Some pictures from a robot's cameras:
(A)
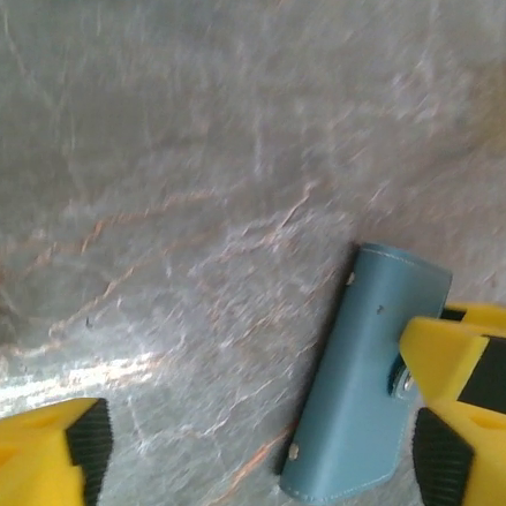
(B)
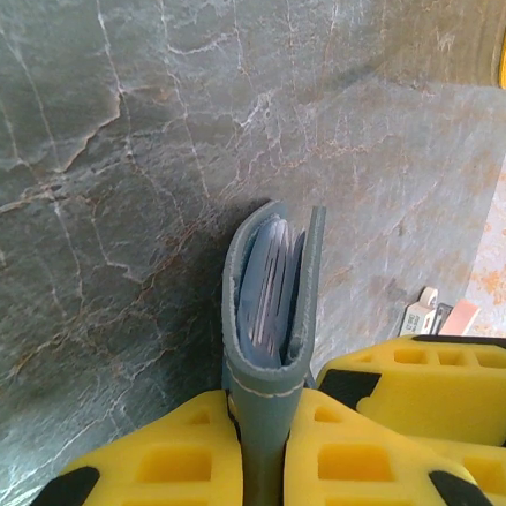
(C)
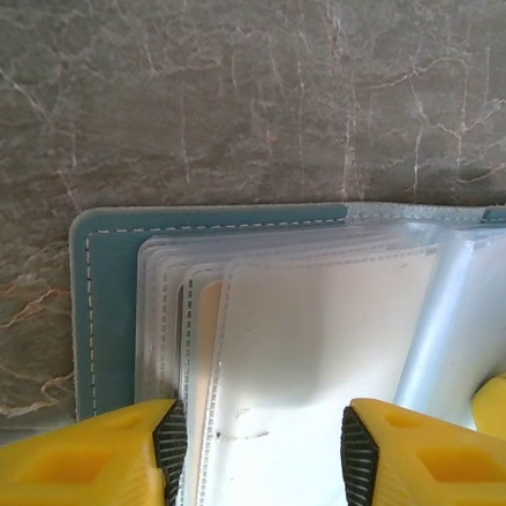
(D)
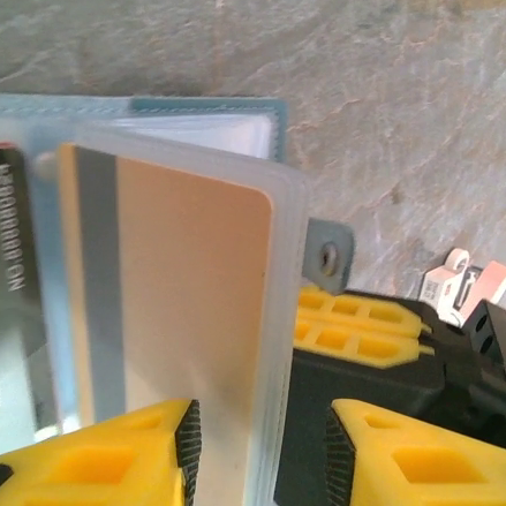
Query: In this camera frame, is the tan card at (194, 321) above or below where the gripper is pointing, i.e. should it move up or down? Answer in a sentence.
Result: Seen from the hand camera, aiming at the tan card at (194, 321) calls for a shift up.
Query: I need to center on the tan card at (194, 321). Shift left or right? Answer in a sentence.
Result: From the hand's current position, the tan card at (194, 321) is to the left.
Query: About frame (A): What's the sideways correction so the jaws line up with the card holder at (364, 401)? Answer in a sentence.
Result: The TCP must translate sideways to align with the card holder at (364, 401), by 4.2 cm to the right.
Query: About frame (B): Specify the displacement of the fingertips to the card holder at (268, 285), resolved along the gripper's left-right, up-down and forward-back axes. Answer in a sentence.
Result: Expressed in the hand's own frame, the displacement to the card holder at (268, 285) is 0.1 cm to the right, 2.2 cm up and 1.7 cm forward.
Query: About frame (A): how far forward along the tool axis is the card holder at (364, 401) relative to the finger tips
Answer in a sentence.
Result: Along the gripper's pointing direction, the card holder at (364, 401) lies ahead of the fingertips by 7.2 cm.
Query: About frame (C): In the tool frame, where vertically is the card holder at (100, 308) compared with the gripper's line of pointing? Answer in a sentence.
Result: Viewed through the wrist-mounted camera, the card holder at (100, 308) is displaced vertically from the gripper's boresight by 2.4 cm up.
